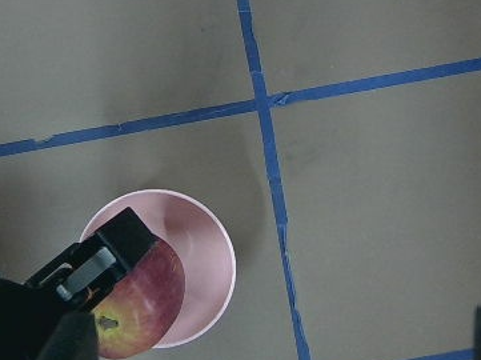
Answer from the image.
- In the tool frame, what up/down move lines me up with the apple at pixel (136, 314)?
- 4.1in down
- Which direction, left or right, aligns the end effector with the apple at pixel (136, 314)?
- Left
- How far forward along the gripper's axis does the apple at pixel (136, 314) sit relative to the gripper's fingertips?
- Around 9.1in
